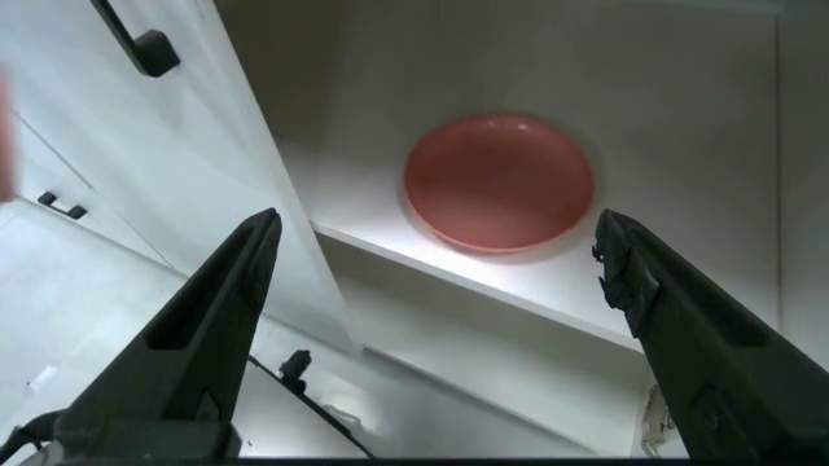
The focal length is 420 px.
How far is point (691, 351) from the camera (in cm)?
8.3
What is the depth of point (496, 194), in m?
0.369
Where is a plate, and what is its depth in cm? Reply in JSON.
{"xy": [499, 181], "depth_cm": 37.9}
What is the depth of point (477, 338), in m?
0.597
